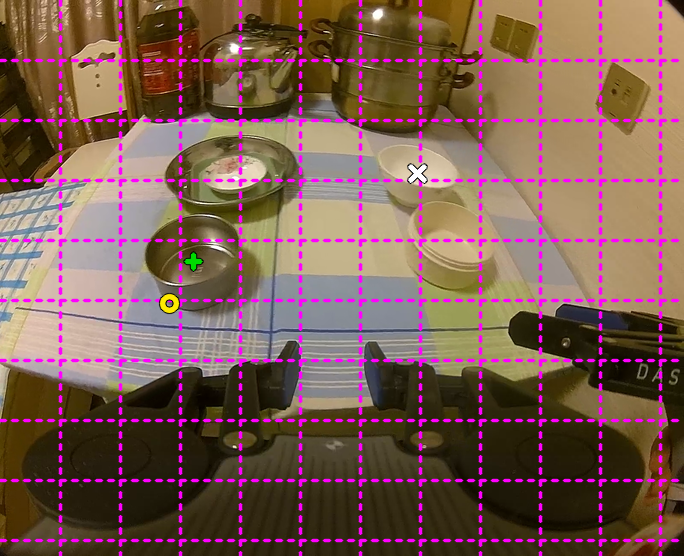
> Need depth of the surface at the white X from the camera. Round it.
approximately 49 centimetres
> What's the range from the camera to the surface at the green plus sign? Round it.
approximately 37 centimetres
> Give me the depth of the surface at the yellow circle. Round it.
approximately 33 centimetres
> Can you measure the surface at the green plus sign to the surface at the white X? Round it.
approximately 36 centimetres
